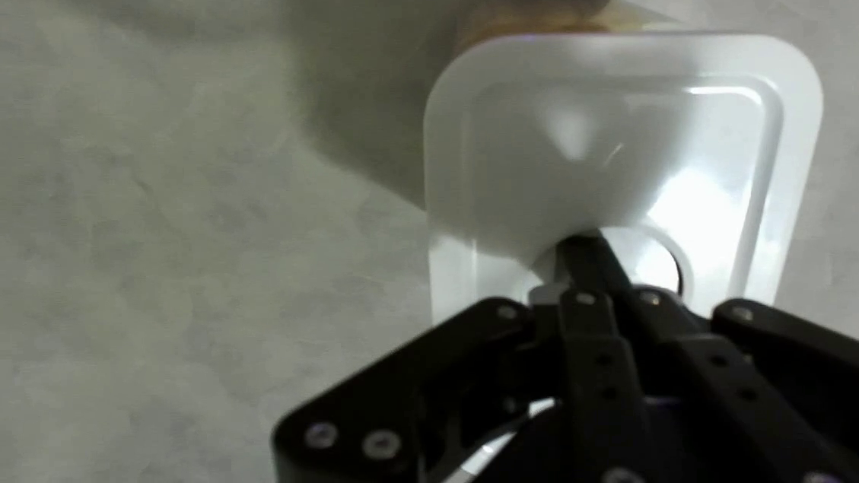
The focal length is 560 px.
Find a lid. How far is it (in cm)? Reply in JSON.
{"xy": [526, 141], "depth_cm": 15.5}
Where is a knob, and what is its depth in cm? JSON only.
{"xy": [647, 258], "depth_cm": 17.4}
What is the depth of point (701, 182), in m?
0.164
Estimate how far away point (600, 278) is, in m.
0.138
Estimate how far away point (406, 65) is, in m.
0.302
